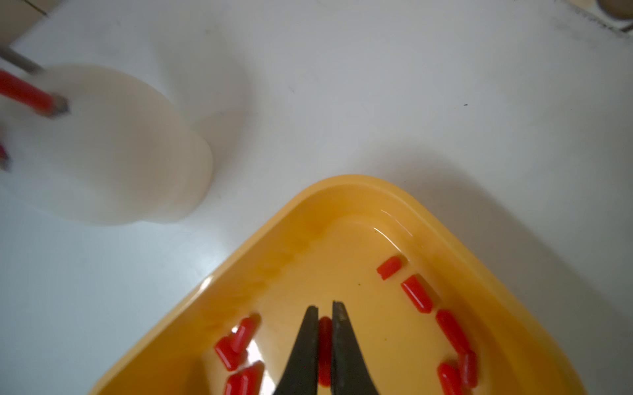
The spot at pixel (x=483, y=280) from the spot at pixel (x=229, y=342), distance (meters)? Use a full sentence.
The spot at pixel (x=483, y=280) and the spot at pixel (x=229, y=342) are 0.183 m apart.
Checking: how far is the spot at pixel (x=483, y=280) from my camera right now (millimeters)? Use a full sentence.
The estimated depth of the spot at pixel (x=483, y=280) from the camera is 107 mm.
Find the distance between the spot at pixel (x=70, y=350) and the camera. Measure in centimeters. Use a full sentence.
The spot at pixel (x=70, y=350) has a depth from the camera of 22.1 cm.
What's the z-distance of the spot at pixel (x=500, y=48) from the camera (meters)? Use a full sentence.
The depth of the spot at pixel (x=500, y=48) is 0.200 m.
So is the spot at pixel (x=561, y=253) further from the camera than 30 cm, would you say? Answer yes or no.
No
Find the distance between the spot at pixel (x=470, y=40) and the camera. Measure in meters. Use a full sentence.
From the lens, the spot at pixel (x=470, y=40) is about 0.209 m away.
